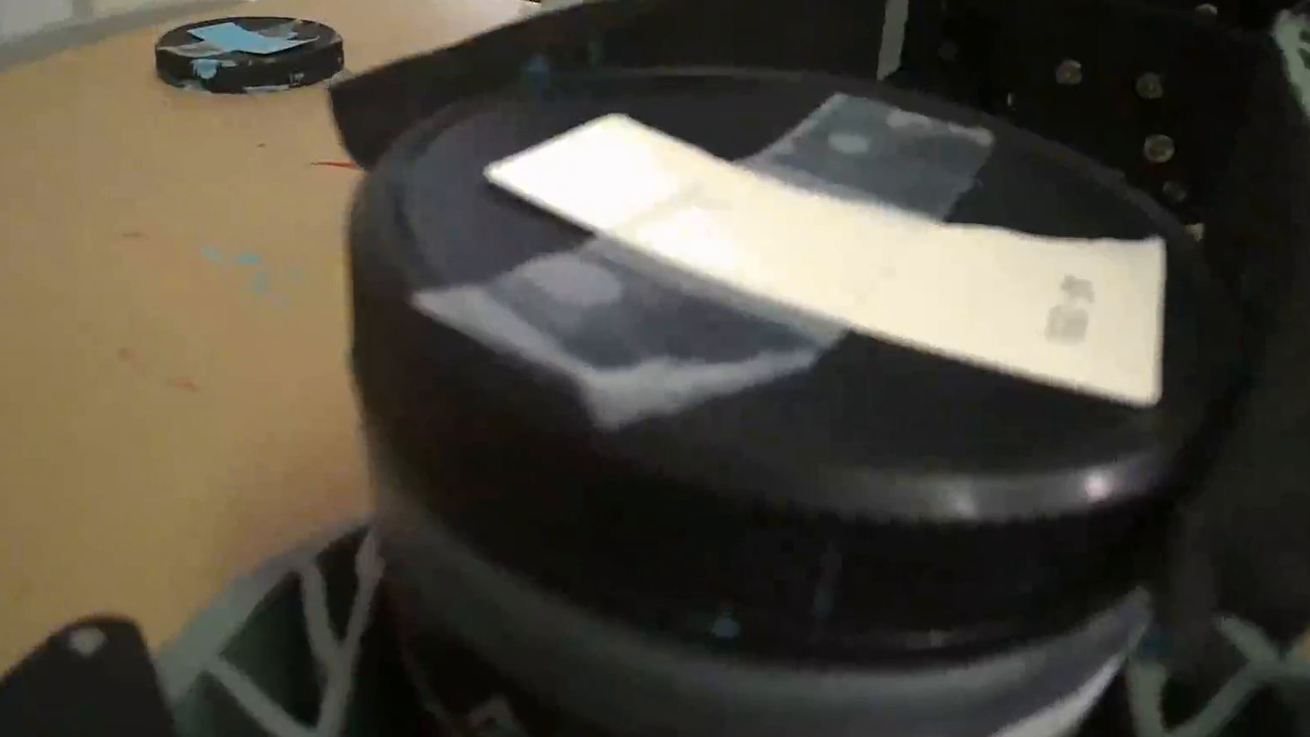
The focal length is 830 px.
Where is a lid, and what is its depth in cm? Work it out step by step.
Location: (219, 55)
Endpoints: (155, 53), (343, 53)
Size in the image = 343 - 155 = 188 px
Real size: about 7.0 cm
Depth = focal length * real size / size in the image = 830 * 7.0 / 188 = 30.9 cm
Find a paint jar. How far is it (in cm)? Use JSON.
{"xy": [757, 589], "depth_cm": 4.8}
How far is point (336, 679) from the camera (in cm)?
7.2
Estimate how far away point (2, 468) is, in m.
0.124
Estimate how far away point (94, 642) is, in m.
0.065
